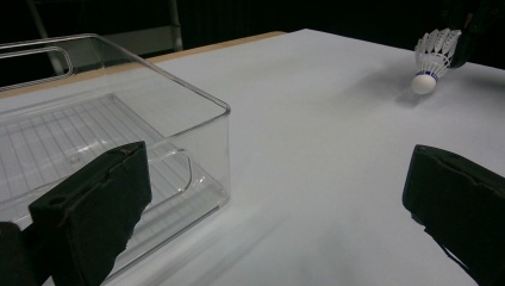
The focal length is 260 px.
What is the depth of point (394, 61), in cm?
49.6
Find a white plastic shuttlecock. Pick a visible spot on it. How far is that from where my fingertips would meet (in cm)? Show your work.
Where the fingertips would meet: pixel (274, 160), depth ~ 11.4 cm
White plastic shuttlecock: pixel (435, 48), depth ~ 32.9 cm
Ahead = object depth - fingertip depth = 32.9 - 11.4 = 21.5 cm
Right of the fingertips ~ 22.5 cm
Down from the fingertips ~ -12.9 cm
Straight-line distance = sqrt(ahead**2 + right**2 + down**2) = sqrt(21.5**2 + 22.5**2 + (-12.9)**2) = 33.7 cm
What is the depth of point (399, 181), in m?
0.225
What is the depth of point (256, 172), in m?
0.229
